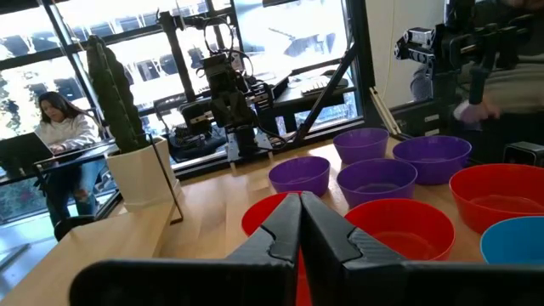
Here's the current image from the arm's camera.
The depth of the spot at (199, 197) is 24.8 in.
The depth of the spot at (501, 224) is 10.9 in.
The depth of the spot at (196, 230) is 19.5 in.
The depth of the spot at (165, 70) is 120.0 in.
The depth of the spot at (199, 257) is 16.3 in.
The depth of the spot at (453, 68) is 29.3 in.
